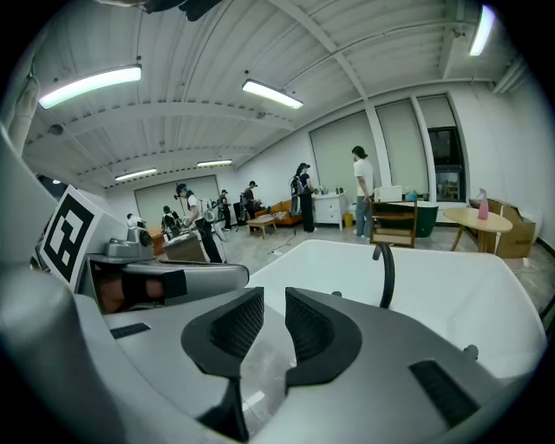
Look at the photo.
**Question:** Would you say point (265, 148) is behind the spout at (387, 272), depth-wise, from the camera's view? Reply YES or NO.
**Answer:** YES.

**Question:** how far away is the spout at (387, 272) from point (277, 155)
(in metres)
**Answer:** The real-world distance between point (277, 155) and the spout at (387, 272) is approximately 4.25 m.

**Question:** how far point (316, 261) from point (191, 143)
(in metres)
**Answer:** The segment joining point (316, 261) and point (191, 143) has a length of 3.71 m.

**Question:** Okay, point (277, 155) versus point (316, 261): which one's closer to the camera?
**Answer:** Of the two, point (277, 155) and point (316, 261), the one nearest the camera is point (316, 261).

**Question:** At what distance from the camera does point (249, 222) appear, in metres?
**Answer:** Looking through the camera, point (249, 222) is about 3.21 m away.

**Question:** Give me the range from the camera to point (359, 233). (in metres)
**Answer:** From the viewpoint of this photo, point (359, 233) is 2.04 m away.

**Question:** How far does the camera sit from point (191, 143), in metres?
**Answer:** From where the picture was taken, point (191, 143) is about 2.62 m away.

